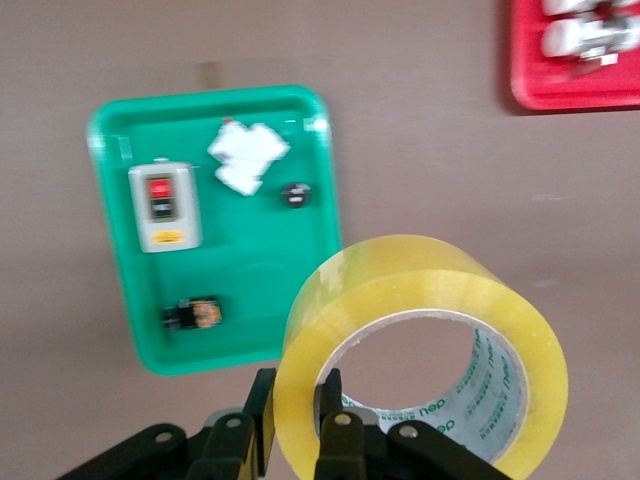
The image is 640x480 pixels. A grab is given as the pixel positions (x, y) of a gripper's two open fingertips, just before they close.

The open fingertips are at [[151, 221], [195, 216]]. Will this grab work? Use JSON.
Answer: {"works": false, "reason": "too_narrow"}

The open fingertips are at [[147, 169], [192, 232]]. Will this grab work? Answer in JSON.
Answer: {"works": false, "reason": "too_narrow"}

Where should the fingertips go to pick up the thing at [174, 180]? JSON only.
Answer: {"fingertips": [[130, 198], [208, 204]]}

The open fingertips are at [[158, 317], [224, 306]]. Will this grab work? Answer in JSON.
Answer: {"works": true}

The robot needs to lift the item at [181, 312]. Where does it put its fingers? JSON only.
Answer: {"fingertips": [[187, 291], [195, 330]]}

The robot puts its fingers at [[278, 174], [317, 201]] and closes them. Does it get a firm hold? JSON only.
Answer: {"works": true}

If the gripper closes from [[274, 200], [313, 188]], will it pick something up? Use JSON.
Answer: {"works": true}

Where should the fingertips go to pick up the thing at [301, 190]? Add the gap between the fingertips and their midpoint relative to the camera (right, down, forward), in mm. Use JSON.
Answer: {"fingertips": [[280, 210], [307, 177]], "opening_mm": 52, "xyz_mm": [-35, -61, 471]}

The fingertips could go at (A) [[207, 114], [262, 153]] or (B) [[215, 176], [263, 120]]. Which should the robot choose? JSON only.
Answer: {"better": "B", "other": "finger_hits_object"}

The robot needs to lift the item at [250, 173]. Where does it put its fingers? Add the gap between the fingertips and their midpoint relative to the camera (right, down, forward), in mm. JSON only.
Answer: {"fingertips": [[215, 130], [271, 175]], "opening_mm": 83, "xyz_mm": [-96, -110, 468]}

